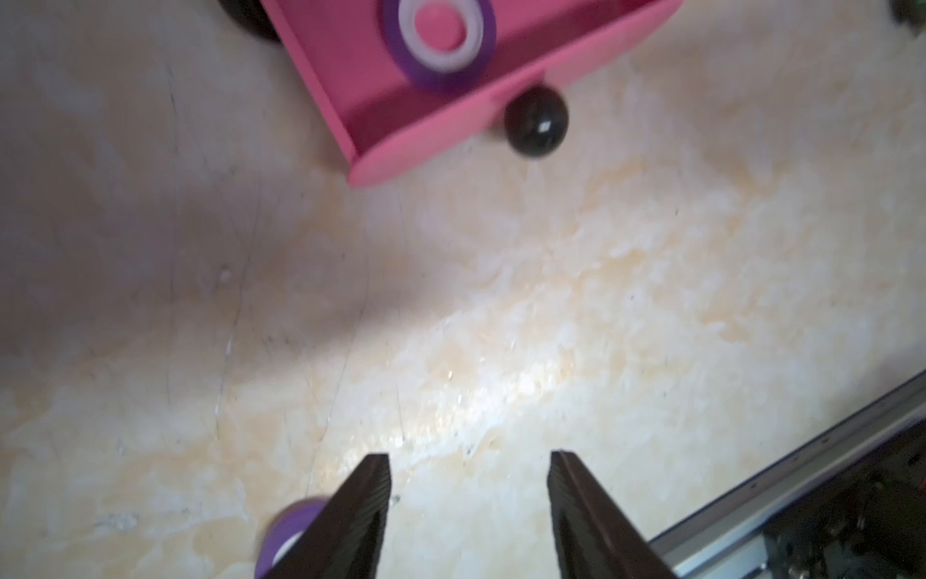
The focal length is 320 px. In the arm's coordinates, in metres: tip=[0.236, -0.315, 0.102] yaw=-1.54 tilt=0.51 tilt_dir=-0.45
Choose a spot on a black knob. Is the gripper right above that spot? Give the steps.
Black knob: pixel (535, 113)
Going straight down, the gripper lands at: (426, 378)
Offset right in the picture ≈ 0.044 m
Offset up in the picture ≈ 0.122 m
Picture right, in the arm's axes = (cos(yaw), sin(yaw)) = (cos(-1.54), sin(-1.54)) = (0.031, -1.000)
Picture up, in the arm's axes = (-sin(yaw), cos(yaw)) = (1.000, 0.031)
Move = offset right · picture right + offset up · picture up = 0.044 · (0.031, -1.000) + 0.122 · (1.000, 0.031) = (0.123, -0.040) m
Goal = tip + move = (0.236, -0.315) + (0.123, -0.040) = (0.359, -0.355) m
Length of the move = √(0.123² + (-0.040)²) = 0.129 m
Lined up (within 0.02 m)? 0.129 ≥ 0.02, so no
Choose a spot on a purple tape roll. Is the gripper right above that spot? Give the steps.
Purple tape roll: pixel (429, 79)
Going straight down, the gripper lands at: (426, 378)
Offset right in the picture ≈ -0.001 m
Offset up in the picture ≈ 0.143 m
Picture right, in the arm's axes = (cos(yaw), sin(yaw)) = (cos(-1.54), sin(-1.54)) = (0.031, -1.000)
Picture up, in the arm's axes = (-sin(yaw), cos(yaw)) = (1.000, 0.031)
Move = offset right · picture right + offset up · picture up = -0.001 · (0.031, -1.000) + 0.143 · (1.000, 0.031) = (0.143, 0.005) m
Goal = tip + move = (0.236, -0.315) + (0.143, 0.005) = (0.379, -0.310) m
Length of the move = √(0.143² + 0.005²) = 0.143 m
Lined up (within 0.02 m)? 0.143 ≥ 0.02, so no
